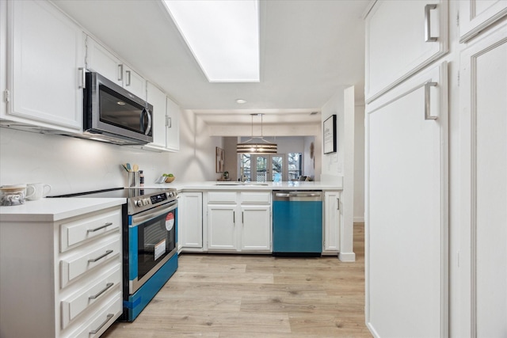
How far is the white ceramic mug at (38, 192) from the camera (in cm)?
146.4
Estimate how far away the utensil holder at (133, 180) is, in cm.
267.0
